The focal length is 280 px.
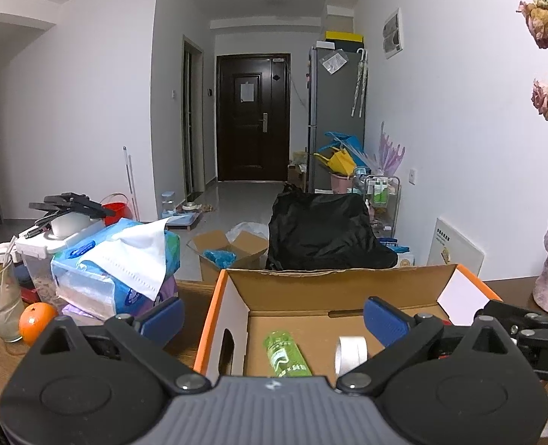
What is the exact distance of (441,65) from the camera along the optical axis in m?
1.093

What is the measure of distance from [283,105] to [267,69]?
0.659m

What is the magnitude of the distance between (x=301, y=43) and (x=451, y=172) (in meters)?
3.755

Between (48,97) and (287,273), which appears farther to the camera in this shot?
(48,97)

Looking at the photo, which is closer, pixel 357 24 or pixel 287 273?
pixel 287 273

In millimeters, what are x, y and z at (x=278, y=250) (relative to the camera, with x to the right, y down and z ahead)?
(21, 120, 1231)

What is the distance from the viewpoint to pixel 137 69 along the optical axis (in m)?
2.077

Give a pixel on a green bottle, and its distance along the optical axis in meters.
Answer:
(285, 354), 0.251 meters

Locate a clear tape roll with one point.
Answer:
[350, 354]

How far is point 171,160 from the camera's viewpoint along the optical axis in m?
2.848

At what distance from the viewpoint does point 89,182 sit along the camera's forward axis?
7.901 ft

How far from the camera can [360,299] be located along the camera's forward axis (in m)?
0.354

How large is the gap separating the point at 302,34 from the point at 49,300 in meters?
4.709

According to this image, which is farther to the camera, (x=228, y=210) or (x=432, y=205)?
(x=228, y=210)

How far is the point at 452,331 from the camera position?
81mm

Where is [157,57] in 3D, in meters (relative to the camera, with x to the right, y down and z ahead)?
(-1.092, -1.558, 2.169)

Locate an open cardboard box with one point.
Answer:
(337, 287)

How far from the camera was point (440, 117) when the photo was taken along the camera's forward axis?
1200 mm

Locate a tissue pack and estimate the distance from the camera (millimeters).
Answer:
(117,269), 243 millimeters

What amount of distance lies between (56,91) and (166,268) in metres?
3.186

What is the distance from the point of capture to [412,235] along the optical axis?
1.571 meters
